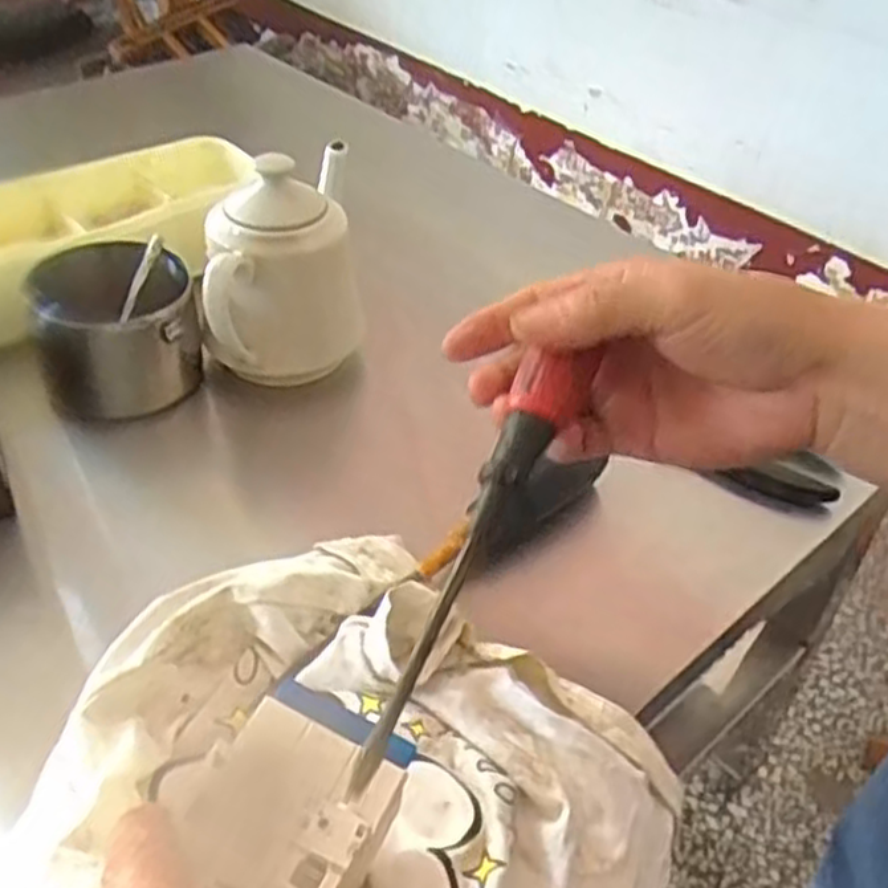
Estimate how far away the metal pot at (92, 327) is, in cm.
55.2
